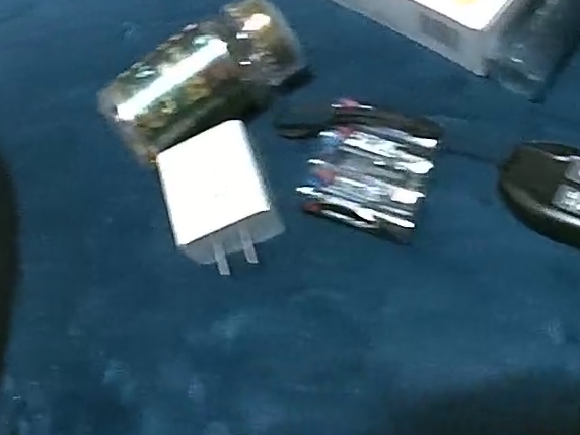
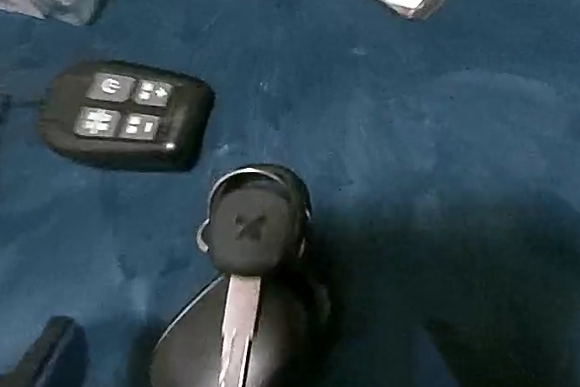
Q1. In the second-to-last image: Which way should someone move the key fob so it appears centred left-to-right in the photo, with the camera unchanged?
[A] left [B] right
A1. A

